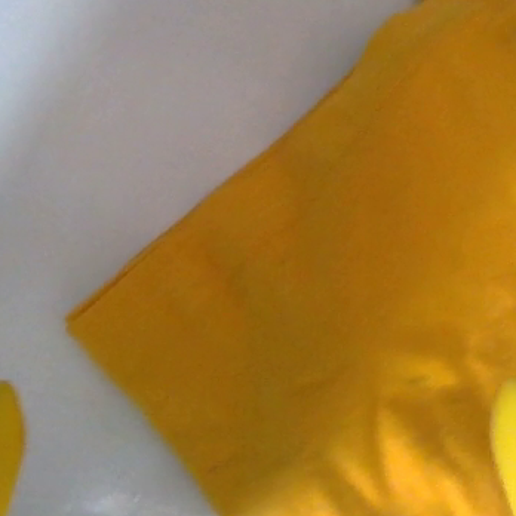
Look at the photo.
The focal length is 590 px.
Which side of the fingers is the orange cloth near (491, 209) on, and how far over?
right by 70 millimetres
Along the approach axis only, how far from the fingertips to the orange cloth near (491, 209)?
~84 millimetres
